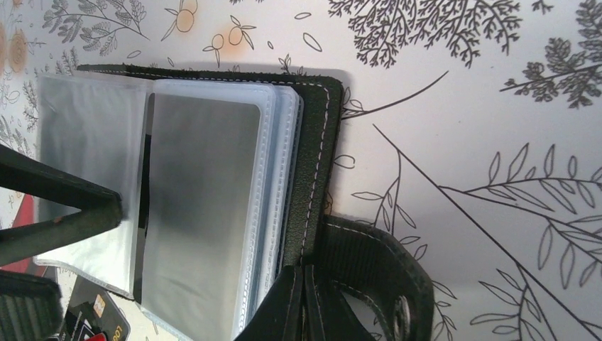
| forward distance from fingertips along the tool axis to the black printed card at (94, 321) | 4.2 cm |
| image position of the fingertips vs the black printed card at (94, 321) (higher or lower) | higher |
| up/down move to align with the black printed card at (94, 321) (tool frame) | 7.5 cm down |
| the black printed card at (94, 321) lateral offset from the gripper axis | 11.9 cm to the left |
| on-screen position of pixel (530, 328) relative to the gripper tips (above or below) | below |
